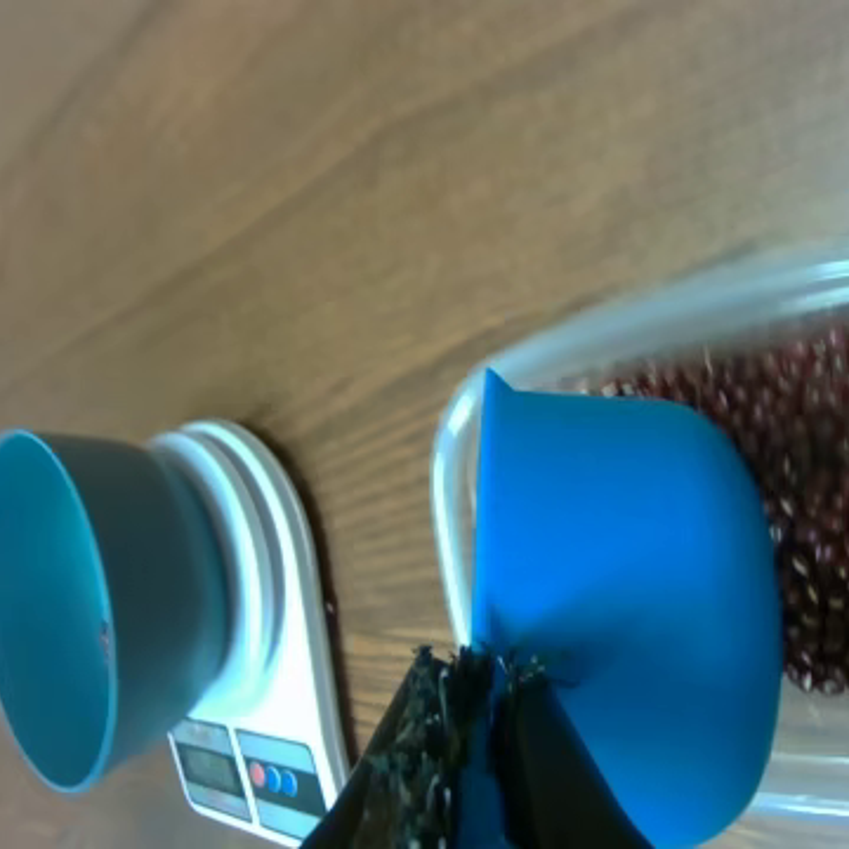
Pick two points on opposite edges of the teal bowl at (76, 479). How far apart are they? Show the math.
Actual size: about 13.8 cm
Edge pixels: (81, 437), (121, 760)
Size in pixels = sqrt((121 - 81)^2 + (760 - 437)^2) = 325 px
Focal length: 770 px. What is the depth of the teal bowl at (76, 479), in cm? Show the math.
Distance from the camera = focal length * actual size / size in pixels = 770 * 13.8 / 325 = 32.7 cm
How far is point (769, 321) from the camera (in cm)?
16.4
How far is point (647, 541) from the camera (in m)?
0.106
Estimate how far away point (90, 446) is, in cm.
34.1
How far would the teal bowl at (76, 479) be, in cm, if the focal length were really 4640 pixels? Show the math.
Distance from the camera = focal length * actual size / size in pixels = 4640 * 13.8 / 325 = 197.0 cm
